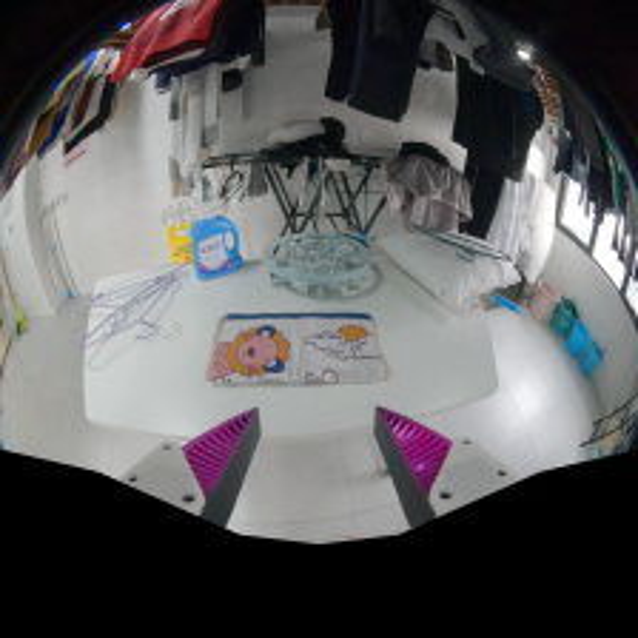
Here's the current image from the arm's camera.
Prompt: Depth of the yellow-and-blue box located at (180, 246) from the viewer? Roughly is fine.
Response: approximately 1488 mm

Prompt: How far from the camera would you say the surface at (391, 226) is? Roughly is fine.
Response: approximately 1842 mm

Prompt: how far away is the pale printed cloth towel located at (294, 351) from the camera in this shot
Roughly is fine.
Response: approximately 491 mm

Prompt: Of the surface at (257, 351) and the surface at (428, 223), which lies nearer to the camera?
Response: the surface at (257, 351)

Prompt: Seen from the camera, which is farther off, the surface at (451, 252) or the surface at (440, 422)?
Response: the surface at (440, 422)

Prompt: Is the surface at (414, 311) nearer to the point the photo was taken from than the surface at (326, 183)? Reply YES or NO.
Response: YES

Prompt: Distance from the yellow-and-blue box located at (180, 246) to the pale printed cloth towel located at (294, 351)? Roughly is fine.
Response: approximately 1465 mm

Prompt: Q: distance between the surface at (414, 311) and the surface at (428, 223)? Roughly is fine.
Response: approximately 879 mm

